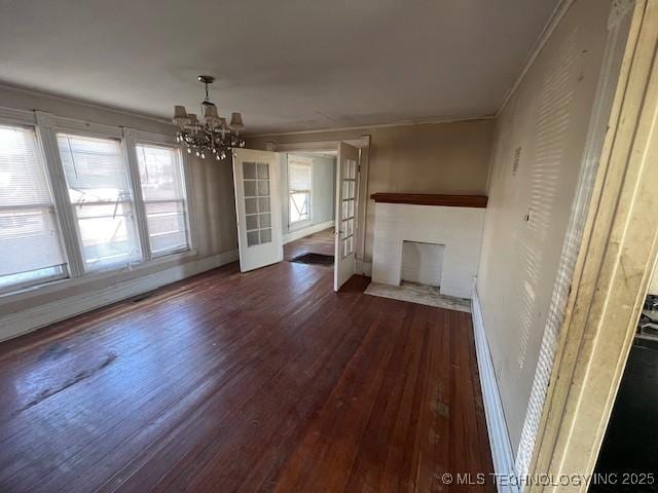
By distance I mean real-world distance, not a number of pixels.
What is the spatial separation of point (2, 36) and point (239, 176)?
265 centimetres

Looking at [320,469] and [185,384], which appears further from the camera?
[185,384]

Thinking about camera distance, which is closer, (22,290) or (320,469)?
(320,469)

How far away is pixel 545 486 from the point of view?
0.92m

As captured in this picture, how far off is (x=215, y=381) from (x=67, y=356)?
4.72 ft

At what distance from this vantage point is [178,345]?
2.49 meters

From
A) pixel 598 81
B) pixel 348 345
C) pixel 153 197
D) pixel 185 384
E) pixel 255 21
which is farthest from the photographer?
pixel 153 197

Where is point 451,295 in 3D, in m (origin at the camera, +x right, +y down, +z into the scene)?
(1.68, 0.67, 3.62)

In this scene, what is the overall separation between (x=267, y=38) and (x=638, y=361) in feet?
7.50

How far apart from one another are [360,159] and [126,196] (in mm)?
3232

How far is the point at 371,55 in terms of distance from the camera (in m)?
1.72

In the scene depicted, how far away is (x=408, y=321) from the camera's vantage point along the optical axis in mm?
2975

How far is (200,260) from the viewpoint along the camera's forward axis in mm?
4488

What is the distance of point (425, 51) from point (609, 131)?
4.39 ft

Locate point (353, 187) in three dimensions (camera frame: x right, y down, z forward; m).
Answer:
(0.38, -0.93, 4.15)

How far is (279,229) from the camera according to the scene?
198 inches

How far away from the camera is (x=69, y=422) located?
5.56 ft

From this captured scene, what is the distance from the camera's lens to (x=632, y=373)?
38.8 inches

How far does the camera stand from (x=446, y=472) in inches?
56.3

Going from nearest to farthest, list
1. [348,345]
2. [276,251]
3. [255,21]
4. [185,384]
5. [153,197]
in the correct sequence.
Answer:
[255,21], [185,384], [348,345], [153,197], [276,251]

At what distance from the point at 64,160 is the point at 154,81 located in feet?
5.25

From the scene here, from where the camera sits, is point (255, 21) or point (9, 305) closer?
point (255, 21)

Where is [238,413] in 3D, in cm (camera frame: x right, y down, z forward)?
(-61, 112, 177)
